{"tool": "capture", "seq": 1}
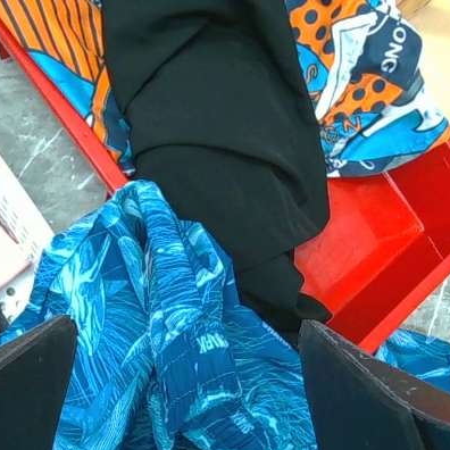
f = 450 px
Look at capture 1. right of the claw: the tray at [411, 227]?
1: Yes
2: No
1
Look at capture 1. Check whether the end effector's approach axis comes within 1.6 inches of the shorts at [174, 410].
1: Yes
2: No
2
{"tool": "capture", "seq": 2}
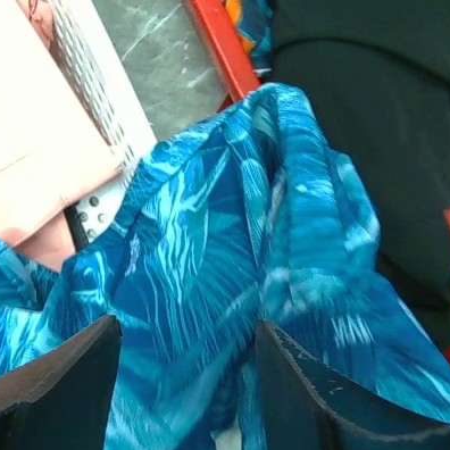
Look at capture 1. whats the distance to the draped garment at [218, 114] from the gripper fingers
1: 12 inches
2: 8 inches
2
